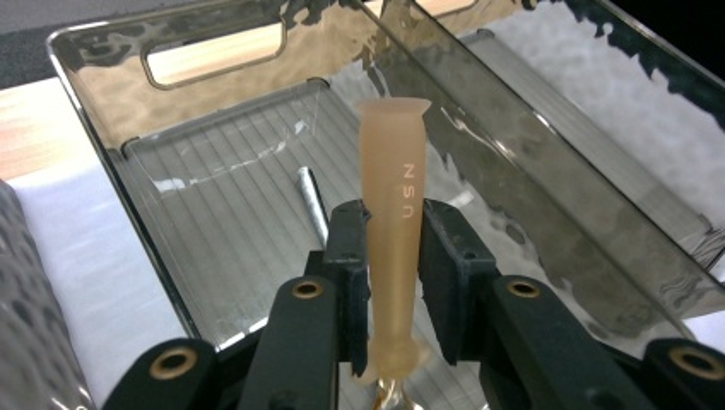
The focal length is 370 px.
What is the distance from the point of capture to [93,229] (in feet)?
0.647

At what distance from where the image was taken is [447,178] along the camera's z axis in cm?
21.9

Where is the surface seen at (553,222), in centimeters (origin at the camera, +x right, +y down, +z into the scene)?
(8.9, 0.8, 17.0)

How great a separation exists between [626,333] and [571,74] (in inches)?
9.30

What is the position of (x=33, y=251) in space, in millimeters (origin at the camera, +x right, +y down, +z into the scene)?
(-161, 23, 180)

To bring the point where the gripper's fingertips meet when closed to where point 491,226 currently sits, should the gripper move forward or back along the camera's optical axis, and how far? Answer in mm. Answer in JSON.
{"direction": "forward", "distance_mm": 93}

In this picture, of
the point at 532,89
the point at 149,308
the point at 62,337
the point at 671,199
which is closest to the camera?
the point at 62,337

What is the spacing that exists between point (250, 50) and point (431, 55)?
11.3 centimetres

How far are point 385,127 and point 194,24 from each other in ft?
0.542

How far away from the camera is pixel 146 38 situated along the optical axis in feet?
0.604

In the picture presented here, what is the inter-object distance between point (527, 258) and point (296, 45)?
0.637ft

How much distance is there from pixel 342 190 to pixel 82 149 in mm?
162

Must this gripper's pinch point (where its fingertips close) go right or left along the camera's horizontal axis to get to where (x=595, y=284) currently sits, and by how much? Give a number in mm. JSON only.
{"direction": "right", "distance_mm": 94}

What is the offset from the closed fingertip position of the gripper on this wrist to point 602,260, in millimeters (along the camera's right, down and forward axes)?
(93, 17, 44)

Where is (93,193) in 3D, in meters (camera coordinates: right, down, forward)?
(-0.151, -0.006, 0.207)

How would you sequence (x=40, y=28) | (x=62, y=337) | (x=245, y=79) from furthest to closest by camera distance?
(x=40, y=28)
(x=245, y=79)
(x=62, y=337)

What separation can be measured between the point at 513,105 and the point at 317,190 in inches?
4.83

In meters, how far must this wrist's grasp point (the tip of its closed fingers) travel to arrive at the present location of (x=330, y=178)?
0.133

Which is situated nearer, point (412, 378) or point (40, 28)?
point (412, 378)

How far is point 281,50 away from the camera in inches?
9.58

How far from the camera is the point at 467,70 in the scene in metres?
0.215

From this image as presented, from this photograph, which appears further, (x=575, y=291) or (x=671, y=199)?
(x=671, y=199)

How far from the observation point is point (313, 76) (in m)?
0.274

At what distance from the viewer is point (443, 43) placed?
0.222m

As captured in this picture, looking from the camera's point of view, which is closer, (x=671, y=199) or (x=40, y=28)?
(x=671, y=199)

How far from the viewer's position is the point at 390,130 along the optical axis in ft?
0.269

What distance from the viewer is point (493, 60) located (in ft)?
1.114
